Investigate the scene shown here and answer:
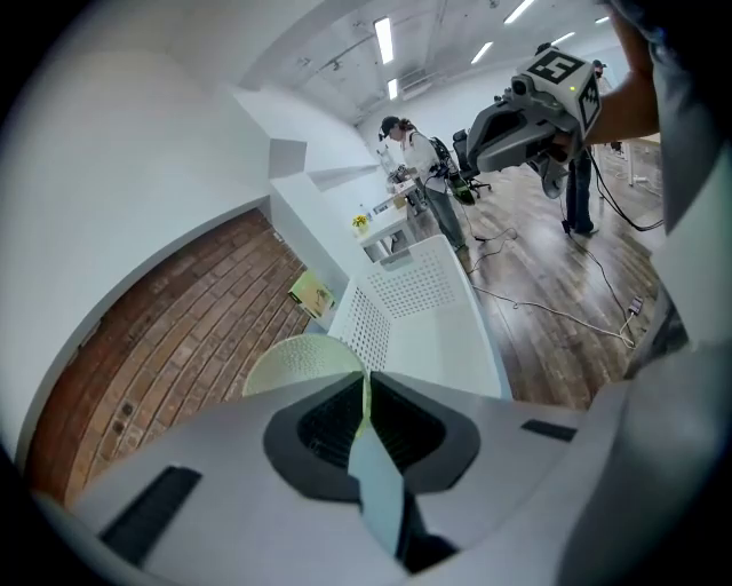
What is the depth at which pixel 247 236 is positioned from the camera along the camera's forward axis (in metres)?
0.781

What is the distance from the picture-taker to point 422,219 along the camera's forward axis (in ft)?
10.686

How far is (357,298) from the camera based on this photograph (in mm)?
439

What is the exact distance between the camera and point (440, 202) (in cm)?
159.5

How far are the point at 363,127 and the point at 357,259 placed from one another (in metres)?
5.531

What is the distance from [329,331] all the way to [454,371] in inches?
10.53

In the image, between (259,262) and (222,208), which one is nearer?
(222,208)

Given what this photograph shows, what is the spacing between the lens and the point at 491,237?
1658 mm

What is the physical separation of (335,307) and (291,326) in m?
0.260

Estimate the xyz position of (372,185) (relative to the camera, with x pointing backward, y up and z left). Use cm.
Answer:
(-335.9, 218.1, -17.7)

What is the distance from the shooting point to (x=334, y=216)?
1.209 metres

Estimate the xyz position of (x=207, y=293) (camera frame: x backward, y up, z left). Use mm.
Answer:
(-544, -20, 615)

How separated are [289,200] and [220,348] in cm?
79.6

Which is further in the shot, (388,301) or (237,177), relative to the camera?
(237,177)

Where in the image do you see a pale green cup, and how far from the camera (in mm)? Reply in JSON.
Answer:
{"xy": [300, 357], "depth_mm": 118}

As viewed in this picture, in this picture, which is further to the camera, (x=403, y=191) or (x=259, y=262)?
(x=403, y=191)

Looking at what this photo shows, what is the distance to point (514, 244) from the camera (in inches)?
54.38

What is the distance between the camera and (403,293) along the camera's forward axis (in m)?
0.465
